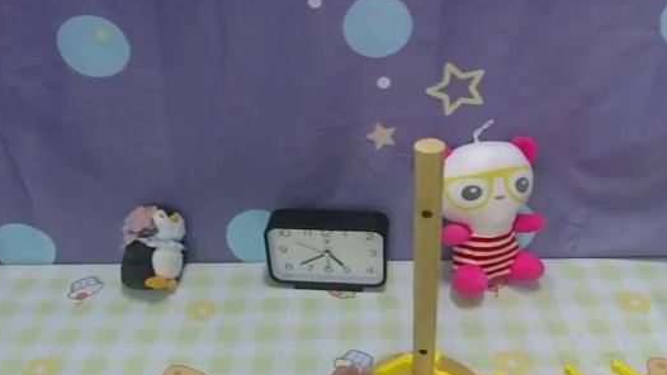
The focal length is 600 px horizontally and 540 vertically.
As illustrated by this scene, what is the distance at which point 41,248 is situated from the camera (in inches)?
31.31

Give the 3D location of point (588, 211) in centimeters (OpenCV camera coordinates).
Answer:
(31.6, 3.4, 74.3)

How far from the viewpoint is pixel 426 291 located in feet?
1.509

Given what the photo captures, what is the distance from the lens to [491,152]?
26.59 inches

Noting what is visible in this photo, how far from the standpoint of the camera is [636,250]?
0.758m

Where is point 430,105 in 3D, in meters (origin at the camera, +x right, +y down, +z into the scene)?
(0.112, -0.104, 0.695)

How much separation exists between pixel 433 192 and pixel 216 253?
1.515ft

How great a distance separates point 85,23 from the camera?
641 mm

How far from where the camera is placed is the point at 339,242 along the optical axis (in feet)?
2.336

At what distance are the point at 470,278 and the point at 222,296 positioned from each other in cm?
30.0

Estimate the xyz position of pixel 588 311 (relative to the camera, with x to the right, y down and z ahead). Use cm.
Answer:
(29.4, 15.9, 68.4)

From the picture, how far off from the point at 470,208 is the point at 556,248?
0.175 meters

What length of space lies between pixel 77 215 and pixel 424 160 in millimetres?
548

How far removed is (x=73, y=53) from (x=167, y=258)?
0.901ft

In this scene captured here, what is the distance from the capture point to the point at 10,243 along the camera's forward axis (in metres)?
0.791

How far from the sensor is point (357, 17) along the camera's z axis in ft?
2.072

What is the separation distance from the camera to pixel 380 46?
0.649 m
